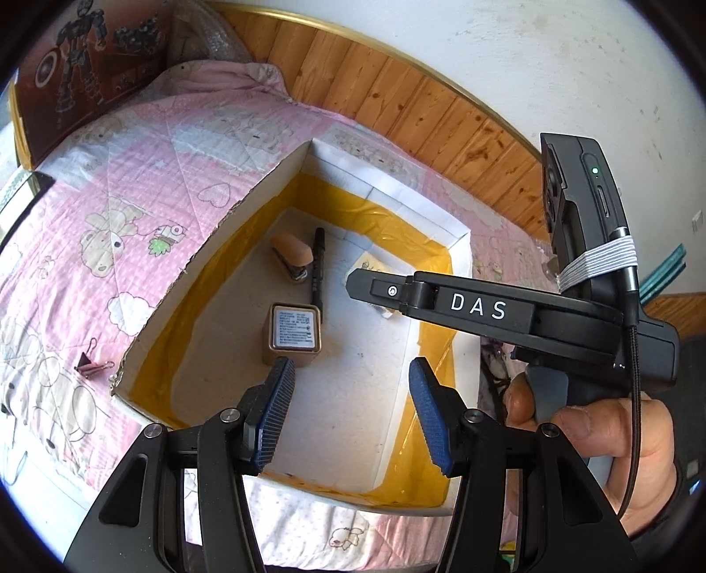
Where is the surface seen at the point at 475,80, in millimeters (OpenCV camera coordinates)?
(290, -488, 432)

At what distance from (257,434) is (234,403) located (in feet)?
0.593

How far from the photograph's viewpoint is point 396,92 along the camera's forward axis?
0.504m

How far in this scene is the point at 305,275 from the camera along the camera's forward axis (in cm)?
31.6

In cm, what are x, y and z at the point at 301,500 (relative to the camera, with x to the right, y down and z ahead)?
(-4.4, 19.1, 19.5)

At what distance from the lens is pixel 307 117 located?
0.533 meters

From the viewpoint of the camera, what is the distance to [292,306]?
241 mm

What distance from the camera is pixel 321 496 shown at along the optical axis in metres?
0.112

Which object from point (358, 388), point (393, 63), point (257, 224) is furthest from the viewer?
point (393, 63)

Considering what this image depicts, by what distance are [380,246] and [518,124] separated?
0.530 m

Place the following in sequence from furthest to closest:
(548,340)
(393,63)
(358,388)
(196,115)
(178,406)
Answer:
(393,63) > (196,115) > (358,388) > (178,406) > (548,340)

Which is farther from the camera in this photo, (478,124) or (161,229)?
(478,124)

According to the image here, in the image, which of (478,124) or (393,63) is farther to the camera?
(478,124)

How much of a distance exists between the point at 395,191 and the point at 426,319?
235mm

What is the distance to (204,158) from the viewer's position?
0.351 metres

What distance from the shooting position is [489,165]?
0.596 metres

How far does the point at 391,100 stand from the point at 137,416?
0.705m

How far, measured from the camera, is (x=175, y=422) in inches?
6.92

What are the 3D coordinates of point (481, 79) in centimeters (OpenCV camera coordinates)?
(30.3, -48.9, 42.5)

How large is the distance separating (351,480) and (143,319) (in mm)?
263

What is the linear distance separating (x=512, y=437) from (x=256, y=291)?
27.3cm

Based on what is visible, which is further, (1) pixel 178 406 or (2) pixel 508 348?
(2) pixel 508 348

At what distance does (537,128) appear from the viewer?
18.44 inches
